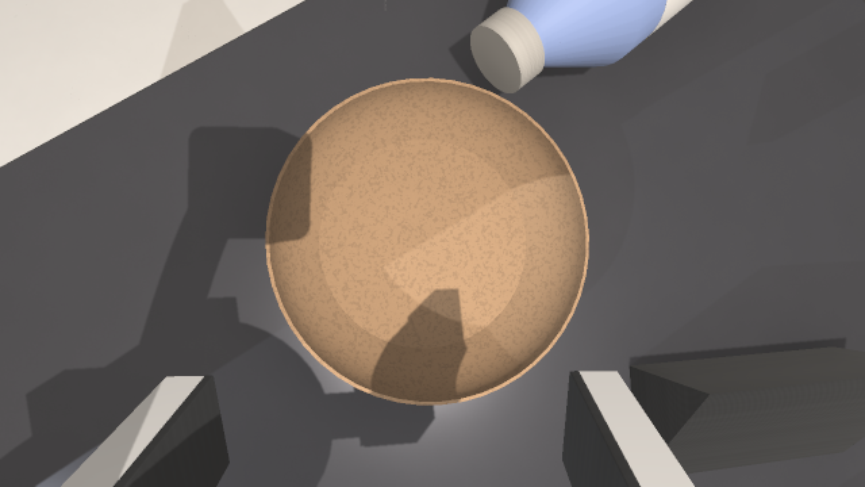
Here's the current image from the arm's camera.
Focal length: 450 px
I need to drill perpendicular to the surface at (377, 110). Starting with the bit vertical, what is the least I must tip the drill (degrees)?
62°
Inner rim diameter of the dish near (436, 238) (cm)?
13 centimetres
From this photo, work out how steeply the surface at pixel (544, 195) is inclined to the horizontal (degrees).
53°
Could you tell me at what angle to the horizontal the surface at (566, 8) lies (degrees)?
34°
